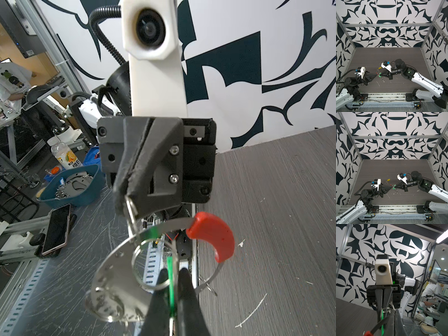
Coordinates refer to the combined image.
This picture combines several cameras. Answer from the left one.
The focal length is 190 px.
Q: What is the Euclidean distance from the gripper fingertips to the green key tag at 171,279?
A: 1.5 cm
